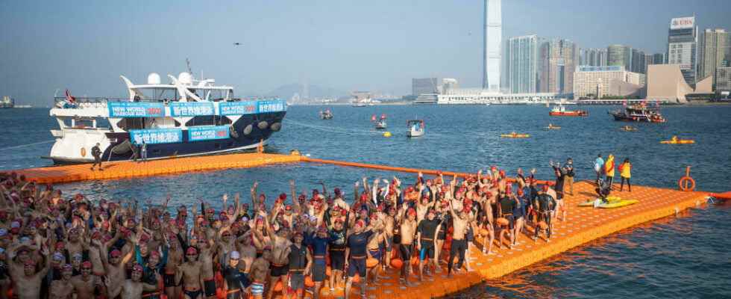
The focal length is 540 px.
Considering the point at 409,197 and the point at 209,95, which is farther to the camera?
the point at 209,95

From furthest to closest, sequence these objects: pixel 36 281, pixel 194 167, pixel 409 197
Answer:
pixel 194 167, pixel 409 197, pixel 36 281

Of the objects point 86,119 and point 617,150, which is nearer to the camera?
point 86,119

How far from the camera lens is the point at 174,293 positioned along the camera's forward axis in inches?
399

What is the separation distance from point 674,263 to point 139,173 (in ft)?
88.5

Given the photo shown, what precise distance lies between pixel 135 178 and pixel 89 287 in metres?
23.0

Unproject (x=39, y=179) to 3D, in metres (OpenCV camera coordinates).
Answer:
(-16.78, 1.52, 27.66)

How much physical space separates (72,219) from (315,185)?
58.8 feet

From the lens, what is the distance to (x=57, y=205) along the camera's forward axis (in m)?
14.3

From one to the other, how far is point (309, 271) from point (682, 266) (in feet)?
36.3

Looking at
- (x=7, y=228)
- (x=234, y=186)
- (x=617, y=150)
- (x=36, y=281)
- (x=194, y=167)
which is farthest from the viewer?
(x=617, y=150)

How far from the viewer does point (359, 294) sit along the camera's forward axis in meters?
11.4

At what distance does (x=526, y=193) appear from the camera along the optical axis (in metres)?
17.0

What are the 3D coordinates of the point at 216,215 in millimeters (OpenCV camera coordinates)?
(-5729, 2541, 20656)

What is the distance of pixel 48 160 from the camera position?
4309 cm

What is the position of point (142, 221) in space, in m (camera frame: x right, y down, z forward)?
(-5.12, 1.65, 12.30)

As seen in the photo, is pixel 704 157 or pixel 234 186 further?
pixel 704 157

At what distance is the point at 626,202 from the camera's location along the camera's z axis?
2086 centimetres

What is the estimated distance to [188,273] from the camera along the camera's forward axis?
31.3 ft

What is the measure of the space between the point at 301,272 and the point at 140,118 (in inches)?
1149

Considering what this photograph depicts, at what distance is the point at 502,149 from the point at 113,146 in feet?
117

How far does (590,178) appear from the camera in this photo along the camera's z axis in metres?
34.1

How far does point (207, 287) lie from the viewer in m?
10.0
